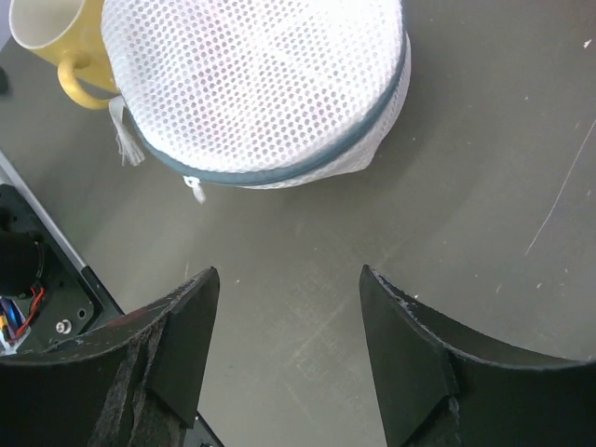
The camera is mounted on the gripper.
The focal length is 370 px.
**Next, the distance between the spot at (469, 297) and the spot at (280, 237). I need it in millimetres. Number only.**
147

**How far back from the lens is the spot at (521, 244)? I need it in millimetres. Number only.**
246

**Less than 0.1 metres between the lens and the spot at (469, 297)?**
No

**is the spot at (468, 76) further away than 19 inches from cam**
No

